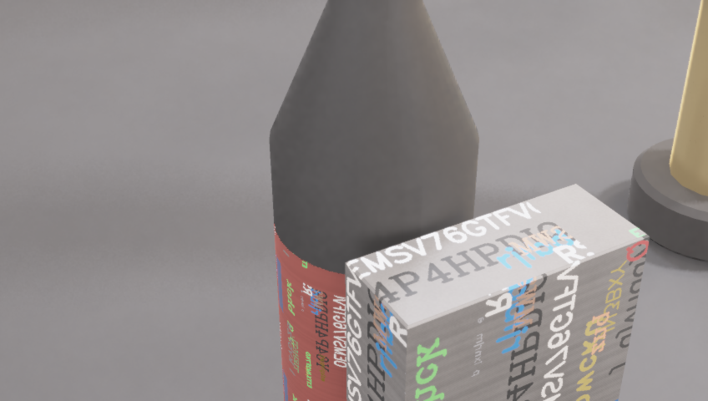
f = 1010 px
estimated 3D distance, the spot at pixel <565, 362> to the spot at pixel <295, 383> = 11cm
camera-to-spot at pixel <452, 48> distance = 87cm
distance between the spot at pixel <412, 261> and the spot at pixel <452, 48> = 56cm
